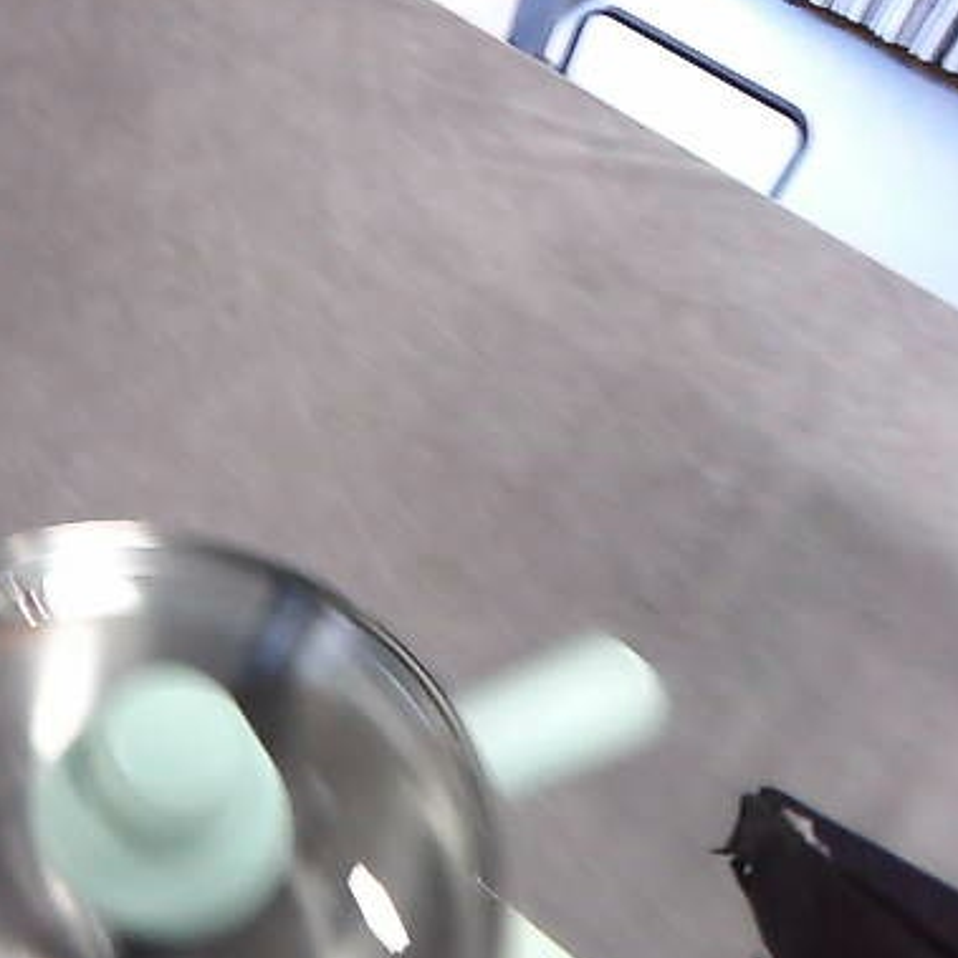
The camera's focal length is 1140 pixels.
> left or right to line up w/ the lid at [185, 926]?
left
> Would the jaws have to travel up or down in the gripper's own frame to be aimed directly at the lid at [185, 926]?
down
